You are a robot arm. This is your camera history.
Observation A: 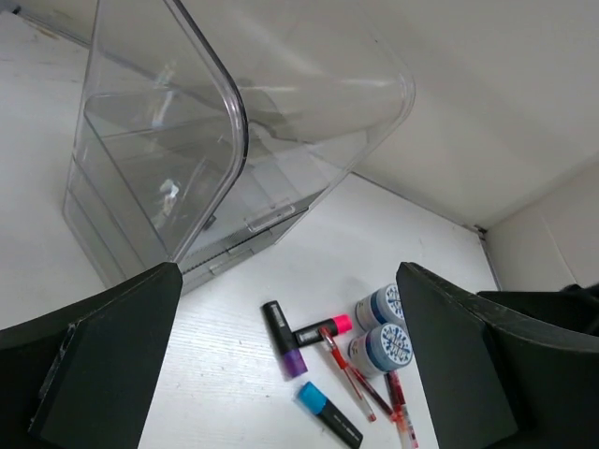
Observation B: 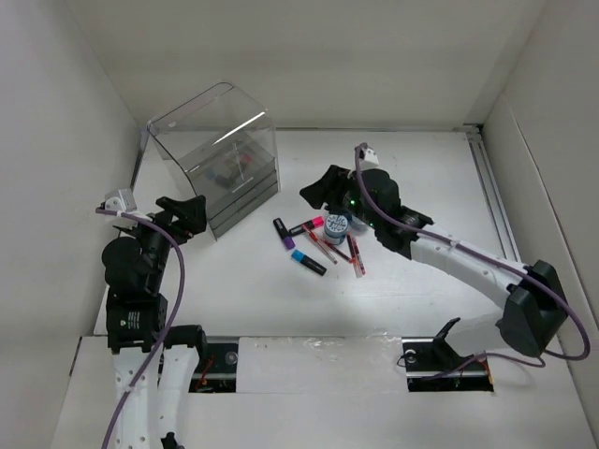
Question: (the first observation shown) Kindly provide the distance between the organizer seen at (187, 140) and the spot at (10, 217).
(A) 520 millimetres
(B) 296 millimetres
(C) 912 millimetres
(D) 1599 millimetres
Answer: B

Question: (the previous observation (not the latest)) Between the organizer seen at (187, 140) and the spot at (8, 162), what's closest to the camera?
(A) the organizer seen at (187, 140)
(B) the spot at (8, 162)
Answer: A

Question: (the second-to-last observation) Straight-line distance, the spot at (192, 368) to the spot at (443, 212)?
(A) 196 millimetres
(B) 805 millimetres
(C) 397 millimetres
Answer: B

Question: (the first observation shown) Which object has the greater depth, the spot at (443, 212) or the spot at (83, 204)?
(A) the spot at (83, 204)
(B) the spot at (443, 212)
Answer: B

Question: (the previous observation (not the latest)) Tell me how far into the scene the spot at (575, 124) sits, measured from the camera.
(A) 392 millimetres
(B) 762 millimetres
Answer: B

